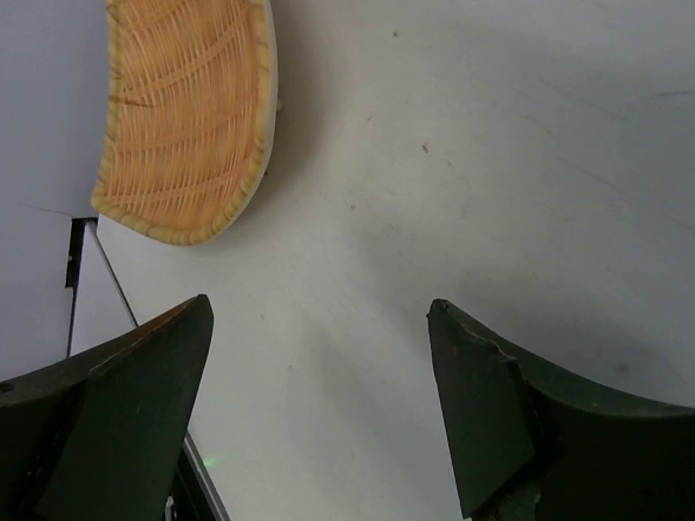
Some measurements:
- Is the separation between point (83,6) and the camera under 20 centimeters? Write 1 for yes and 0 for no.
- 0
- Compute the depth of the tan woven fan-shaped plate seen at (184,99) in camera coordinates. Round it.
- Its depth is about 29 centimeters.
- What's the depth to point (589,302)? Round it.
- The depth is 13 centimeters.
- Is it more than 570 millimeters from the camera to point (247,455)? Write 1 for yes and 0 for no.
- 0
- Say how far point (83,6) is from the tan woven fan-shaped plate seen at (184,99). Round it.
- Around 20 centimeters.
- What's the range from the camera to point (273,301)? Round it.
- Around 24 centimeters.
